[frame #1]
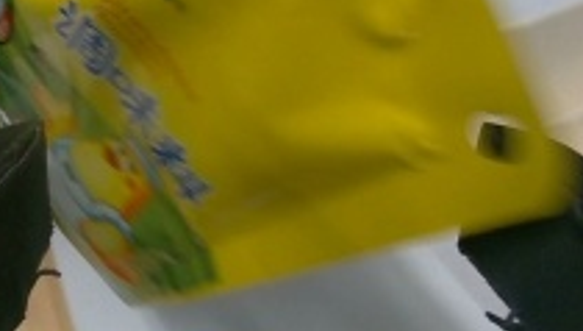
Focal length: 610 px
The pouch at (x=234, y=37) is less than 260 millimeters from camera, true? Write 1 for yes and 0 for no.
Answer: 1
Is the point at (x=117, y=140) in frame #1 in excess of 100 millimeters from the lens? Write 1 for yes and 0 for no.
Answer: 1
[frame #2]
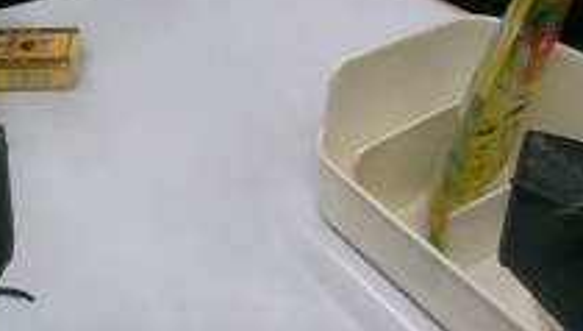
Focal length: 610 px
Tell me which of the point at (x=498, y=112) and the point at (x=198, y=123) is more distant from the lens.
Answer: Between the point at (x=498, y=112) and the point at (x=198, y=123), the object deeper in the scene is the point at (x=198, y=123).
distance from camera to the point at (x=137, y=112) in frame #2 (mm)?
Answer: The point at (x=137, y=112) in frame #2 lies at roughly 428 millimeters from the camera.
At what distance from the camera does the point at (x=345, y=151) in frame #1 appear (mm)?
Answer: The range from the camera to the point at (x=345, y=151) in frame #1 is 109 millimeters.
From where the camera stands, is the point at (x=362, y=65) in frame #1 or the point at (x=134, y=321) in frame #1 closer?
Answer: Between the point at (x=362, y=65) in frame #1 and the point at (x=134, y=321) in frame #1, the one closer to the camera is the point at (x=362, y=65) in frame #1.
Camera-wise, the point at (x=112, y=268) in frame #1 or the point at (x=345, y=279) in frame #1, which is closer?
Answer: Weighing the point at (x=112, y=268) in frame #1 against the point at (x=345, y=279) in frame #1 for camera distance, the nearer is the point at (x=112, y=268) in frame #1.
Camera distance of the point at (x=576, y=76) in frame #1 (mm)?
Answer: The distance from the camera to the point at (x=576, y=76) in frame #1 is 323 millimeters.
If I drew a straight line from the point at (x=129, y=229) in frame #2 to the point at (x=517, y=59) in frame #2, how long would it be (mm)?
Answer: The vector from the point at (x=129, y=229) in frame #2 to the point at (x=517, y=59) in frame #2 has a length of 217 millimeters.
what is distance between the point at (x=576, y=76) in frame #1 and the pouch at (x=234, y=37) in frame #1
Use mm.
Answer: Taking depth into account, the point at (x=576, y=76) in frame #1 and the pouch at (x=234, y=37) in frame #1 are 261 millimeters apart.
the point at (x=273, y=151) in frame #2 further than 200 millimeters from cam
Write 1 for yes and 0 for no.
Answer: 1
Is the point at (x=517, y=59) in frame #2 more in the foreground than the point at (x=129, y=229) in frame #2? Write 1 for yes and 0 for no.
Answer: 1
